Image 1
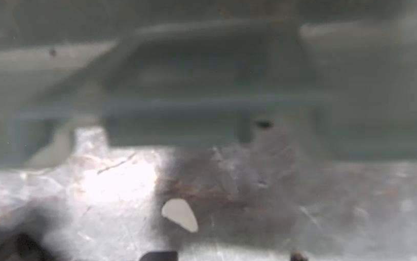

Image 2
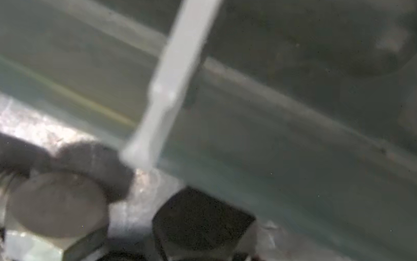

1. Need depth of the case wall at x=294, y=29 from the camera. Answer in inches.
Approximately 3.4 inches.
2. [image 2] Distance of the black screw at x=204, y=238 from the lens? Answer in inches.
Approximately 3.6 inches.
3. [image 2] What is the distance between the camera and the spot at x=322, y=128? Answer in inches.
3.6 inches from the camera.
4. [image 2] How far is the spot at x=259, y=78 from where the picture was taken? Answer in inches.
Roughly 3.5 inches from the viewpoint.
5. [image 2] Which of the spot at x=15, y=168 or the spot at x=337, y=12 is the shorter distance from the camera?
The spot at x=337, y=12 is in front.
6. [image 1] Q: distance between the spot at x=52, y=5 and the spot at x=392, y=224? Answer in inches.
roughly 4.2 inches
